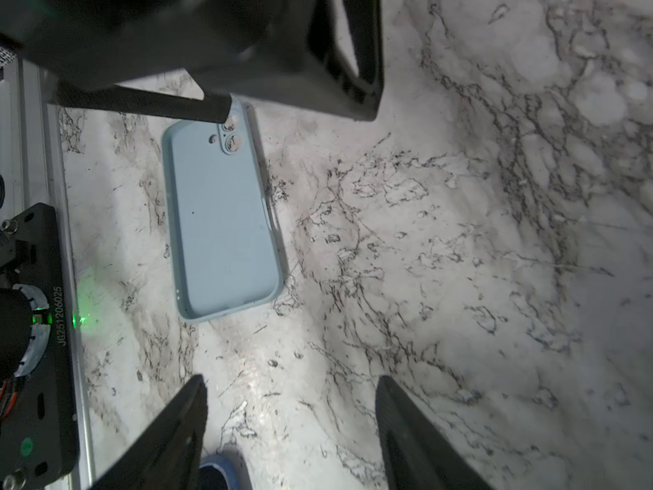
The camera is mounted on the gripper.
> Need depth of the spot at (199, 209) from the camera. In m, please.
0.194 meters
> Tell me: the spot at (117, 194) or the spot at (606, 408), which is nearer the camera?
The spot at (606, 408)
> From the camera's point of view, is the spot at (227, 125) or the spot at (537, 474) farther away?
The spot at (227, 125)
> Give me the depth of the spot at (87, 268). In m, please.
0.198 meters
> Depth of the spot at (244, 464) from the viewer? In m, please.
0.155 meters
